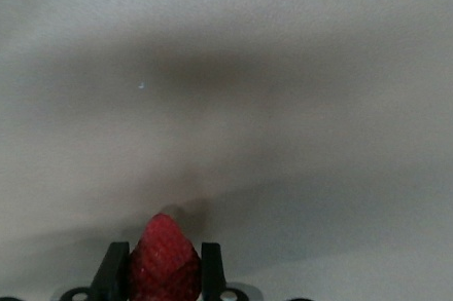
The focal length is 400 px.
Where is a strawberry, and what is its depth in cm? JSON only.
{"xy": [166, 263], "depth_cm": 13.9}
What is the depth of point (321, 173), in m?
0.15
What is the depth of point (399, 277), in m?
0.17
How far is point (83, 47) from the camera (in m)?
0.14
